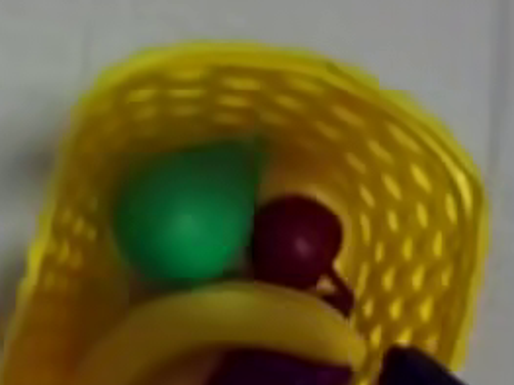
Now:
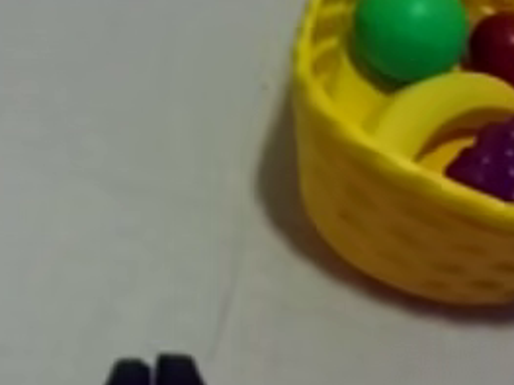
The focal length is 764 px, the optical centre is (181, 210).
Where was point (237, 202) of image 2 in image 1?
out of view
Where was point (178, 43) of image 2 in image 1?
out of view
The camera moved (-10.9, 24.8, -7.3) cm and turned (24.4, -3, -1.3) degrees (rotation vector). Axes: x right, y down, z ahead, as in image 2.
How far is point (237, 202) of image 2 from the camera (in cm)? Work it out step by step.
Same point in image 1: out of view, so can't triangulate
Depth by eye ~ 36.9 cm
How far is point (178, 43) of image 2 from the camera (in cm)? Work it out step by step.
Same point in image 1: out of view, so can't triangulate
Depth by eye ~ 42.1 cm
